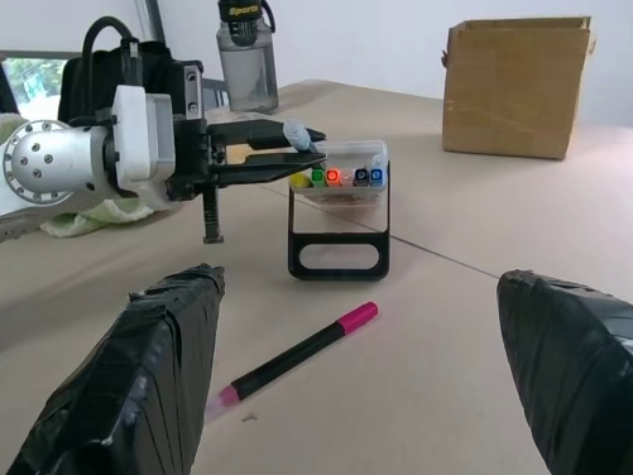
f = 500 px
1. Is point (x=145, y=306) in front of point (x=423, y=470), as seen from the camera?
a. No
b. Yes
b.
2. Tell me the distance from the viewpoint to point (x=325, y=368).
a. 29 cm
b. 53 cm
a.
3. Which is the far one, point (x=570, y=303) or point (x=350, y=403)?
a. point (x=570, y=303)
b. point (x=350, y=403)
b.
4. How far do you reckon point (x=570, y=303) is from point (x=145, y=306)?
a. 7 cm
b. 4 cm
a.
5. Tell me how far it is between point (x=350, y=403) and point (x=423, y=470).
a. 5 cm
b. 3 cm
a.
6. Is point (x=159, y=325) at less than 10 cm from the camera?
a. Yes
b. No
a.
